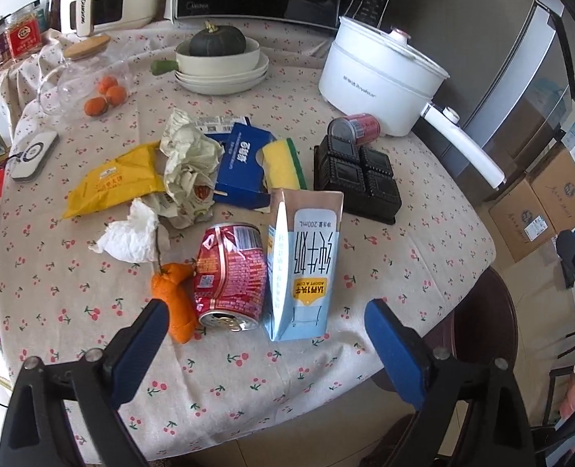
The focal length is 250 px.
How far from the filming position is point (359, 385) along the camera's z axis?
0.488 meters

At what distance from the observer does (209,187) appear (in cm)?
24.9

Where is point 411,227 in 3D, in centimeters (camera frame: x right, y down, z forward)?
(16.9, -0.7, 31.2)

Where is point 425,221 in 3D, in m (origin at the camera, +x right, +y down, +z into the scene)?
(0.206, -0.018, 0.331)

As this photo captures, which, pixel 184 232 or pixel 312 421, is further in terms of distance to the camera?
pixel 312 421

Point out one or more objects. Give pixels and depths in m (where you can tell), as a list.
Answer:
- orange peel (177,298): 0.179 m
- glass jar (72,83)
- light blue milk carton (305,262): 0.181 m
- white tissue (129,237): 0.172 m
- crushed red can (232,278): 0.199 m

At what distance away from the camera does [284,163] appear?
0.738 ft

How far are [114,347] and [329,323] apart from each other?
0.198 meters

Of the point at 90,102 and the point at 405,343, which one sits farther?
the point at 90,102

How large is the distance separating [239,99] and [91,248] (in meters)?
0.322

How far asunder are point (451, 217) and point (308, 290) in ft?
1.063

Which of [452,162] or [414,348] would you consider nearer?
[414,348]

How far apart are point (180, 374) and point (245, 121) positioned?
312 mm

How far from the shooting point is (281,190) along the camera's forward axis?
16.7cm

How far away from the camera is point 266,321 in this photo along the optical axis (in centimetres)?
20.4

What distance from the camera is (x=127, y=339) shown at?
7.1 cm

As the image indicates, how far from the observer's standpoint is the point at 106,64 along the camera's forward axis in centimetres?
29.5

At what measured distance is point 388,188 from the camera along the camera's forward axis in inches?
11.35
